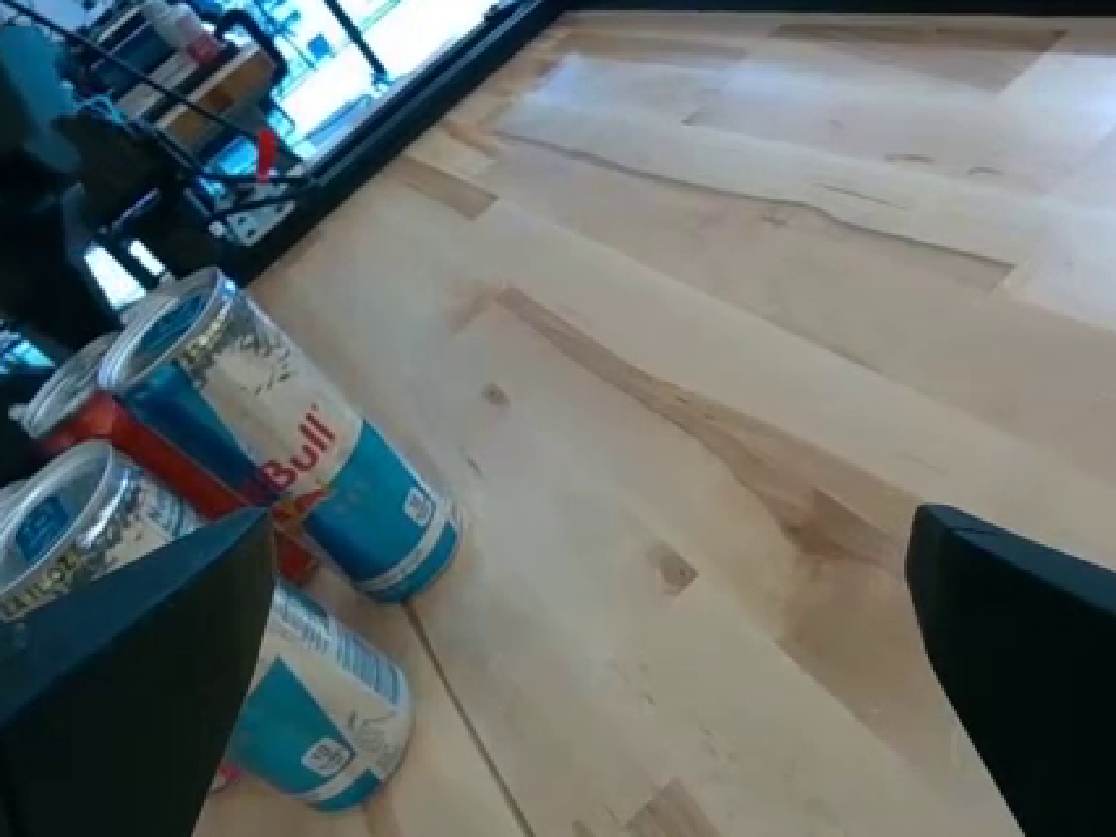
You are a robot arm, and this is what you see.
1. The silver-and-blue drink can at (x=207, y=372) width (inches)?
1.8 inches
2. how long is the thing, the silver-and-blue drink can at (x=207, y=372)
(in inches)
5.5 inches
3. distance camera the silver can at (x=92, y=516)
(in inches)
8.2 inches
